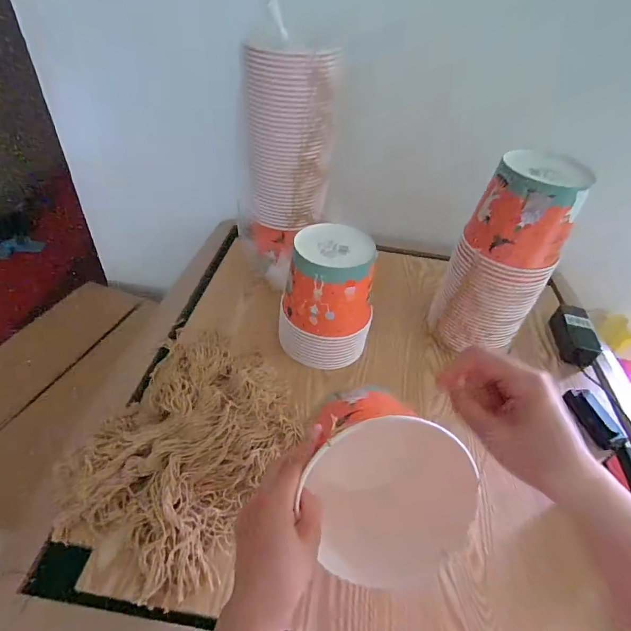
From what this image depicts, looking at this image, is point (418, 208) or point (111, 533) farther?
point (418, 208)

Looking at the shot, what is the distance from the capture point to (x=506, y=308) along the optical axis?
2.216ft

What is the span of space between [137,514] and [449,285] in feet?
1.983

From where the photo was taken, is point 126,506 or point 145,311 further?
point 145,311

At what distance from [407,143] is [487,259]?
0.344 meters

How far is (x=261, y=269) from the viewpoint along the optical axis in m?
0.824

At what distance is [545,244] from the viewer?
0.610m

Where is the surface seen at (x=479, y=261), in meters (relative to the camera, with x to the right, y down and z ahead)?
(0.270, -0.089, 0.636)

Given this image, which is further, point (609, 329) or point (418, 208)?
point (609, 329)

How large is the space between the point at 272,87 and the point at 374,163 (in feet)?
0.944

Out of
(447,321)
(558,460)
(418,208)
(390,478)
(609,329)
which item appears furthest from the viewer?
(609,329)

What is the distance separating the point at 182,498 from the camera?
1.545 ft

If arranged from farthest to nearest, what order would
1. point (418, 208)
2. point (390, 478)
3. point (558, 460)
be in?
point (418, 208)
point (390, 478)
point (558, 460)

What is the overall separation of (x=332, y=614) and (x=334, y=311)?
391 mm

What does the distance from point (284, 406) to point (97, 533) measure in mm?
286

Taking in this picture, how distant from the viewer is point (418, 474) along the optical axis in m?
0.440

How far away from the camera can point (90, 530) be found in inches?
18.36

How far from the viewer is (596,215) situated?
1.533m

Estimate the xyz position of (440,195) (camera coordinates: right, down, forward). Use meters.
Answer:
(0.262, -0.251, 0.806)

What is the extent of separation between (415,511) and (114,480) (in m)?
0.366

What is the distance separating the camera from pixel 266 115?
2.215ft

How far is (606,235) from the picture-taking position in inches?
61.00

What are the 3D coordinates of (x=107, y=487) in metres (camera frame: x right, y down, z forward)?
(-0.257, 0.213, 0.479)
